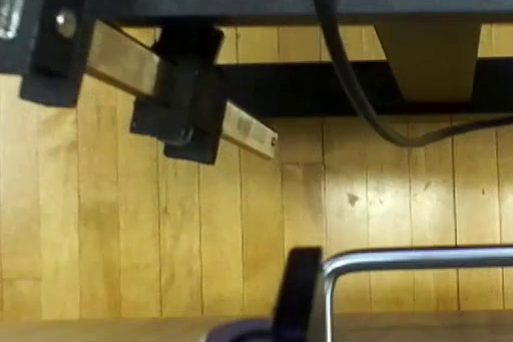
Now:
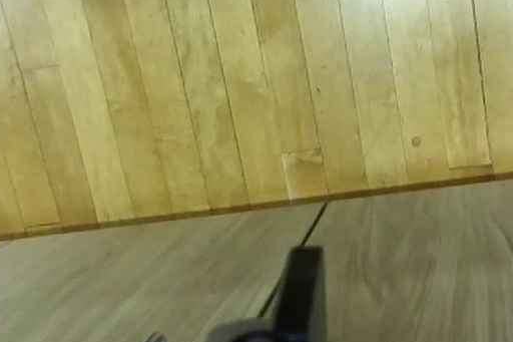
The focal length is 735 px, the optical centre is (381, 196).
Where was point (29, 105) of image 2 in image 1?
[2, 315]
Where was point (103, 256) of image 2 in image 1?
out of view
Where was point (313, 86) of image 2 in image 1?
hidden
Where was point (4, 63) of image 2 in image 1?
out of view
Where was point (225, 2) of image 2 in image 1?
[217, 237]
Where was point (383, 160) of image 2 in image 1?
out of view
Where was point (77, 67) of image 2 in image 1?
[59, 282]
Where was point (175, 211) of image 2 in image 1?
out of view
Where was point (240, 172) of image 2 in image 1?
out of view
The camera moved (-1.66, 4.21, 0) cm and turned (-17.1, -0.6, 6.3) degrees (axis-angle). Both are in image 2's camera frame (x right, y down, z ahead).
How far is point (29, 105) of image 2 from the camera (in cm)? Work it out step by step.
Match in image 1: (2, 315)
Lens distortion: small
Without the rotation = (2, 315) rotated by (17.1, 0.6, -6.3) degrees = (19, 134)
Disparity in y = 134 − 105 = 29 px
Pixels from centre = 134 − 196 = -62 px
Depth = (focal length × move down − pixels from centre × move ahead) ÷ disparity = (735 × 4.21 − (-62) × 0) ÷ 29 = (3094.35 − 0) ÷ 29 = 3094.35 ÷ 29 = 106.7 cm
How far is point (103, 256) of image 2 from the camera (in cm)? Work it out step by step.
Match in image 1: out of view, so can't triangulate
Depth by eye ≈ 87.6 cm
